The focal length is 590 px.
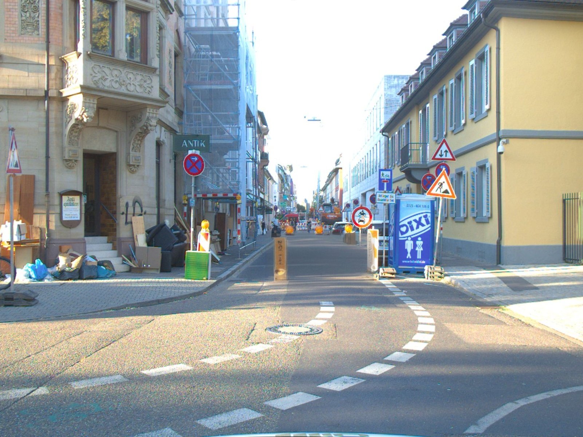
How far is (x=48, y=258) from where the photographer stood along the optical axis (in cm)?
1521

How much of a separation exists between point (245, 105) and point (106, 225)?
9.15m

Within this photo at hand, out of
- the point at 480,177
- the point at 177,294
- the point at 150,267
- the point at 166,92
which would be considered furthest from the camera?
the point at 480,177

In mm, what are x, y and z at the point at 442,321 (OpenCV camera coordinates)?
(2399, 1549, 9338)

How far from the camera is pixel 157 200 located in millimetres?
18817

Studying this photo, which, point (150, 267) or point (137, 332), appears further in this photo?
point (150, 267)

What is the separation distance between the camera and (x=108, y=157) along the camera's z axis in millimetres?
17224

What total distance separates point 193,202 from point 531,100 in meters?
14.2

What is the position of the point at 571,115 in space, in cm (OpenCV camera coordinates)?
(908, -320, 1911)

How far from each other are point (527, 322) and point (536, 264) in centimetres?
989

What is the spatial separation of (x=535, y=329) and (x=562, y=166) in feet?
38.9

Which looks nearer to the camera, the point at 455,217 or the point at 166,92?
the point at 166,92

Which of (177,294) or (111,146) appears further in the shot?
(111,146)

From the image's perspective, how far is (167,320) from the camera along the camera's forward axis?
915cm

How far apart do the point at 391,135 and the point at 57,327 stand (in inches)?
1442

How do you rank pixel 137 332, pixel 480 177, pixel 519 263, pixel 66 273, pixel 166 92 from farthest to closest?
pixel 480 177 → pixel 166 92 → pixel 519 263 → pixel 66 273 → pixel 137 332

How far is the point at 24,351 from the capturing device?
22.6 ft

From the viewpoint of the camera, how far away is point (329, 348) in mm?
7080

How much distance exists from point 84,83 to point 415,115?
2231 centimetres

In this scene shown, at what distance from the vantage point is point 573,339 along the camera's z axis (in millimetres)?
8024

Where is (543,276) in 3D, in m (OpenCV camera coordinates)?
(6.54, 1.44, 15.30)

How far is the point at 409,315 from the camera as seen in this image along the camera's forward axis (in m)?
9.84

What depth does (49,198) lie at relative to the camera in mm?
15201
